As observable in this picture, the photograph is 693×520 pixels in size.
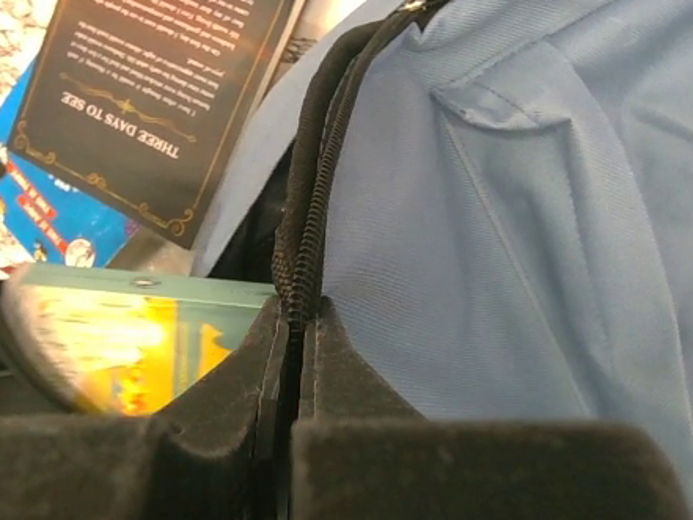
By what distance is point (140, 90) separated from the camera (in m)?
0.346

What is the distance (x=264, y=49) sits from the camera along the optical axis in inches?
12.80

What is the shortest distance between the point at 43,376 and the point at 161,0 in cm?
22.5

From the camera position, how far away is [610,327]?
268 millimetres

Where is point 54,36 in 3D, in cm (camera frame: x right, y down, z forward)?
(-17.6, -13.4, 35.8)

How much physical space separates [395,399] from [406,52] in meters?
0.197

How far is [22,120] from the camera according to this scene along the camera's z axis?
1.212ft

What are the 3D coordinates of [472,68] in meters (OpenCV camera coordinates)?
(0.054, -0.083, 0.263)

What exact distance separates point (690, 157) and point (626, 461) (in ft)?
0.925

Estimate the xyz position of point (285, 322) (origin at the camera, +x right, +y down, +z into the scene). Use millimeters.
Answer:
(-12, 12, 122)

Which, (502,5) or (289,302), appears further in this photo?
(502,5)

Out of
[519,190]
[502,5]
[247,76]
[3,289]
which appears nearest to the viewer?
[3,289]

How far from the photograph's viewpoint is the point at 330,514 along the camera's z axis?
3.0 cm

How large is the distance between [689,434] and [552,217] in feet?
0.354

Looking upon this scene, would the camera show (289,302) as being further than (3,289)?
No

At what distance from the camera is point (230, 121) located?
0.334 metres

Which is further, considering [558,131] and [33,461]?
[558,131]

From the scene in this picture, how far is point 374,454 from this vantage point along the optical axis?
3.2cm

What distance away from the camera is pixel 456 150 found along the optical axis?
0.268 meters

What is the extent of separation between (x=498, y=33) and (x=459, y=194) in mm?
69

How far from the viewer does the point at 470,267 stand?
26.4cm

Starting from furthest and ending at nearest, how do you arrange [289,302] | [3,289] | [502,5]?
[502,5] → [3,289] → [289,302]

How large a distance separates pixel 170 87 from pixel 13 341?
0.180m
